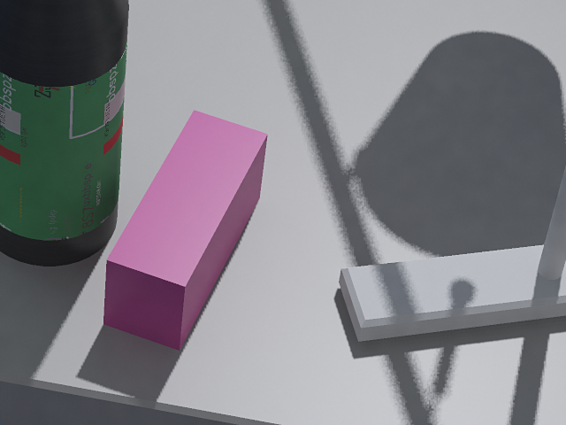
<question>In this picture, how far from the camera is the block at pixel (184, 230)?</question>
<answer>It's 79.6 cm away.</answer>
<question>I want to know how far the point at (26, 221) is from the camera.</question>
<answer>Maybe 80.9 cm.</answer>
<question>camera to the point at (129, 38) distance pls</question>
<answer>The camera is 91.8 cm from the point at (129, 38).</answer>
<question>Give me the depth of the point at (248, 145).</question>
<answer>That's 82.9 cm.</answer>
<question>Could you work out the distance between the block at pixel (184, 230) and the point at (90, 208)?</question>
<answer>It's about 4.0 cm.</answer>
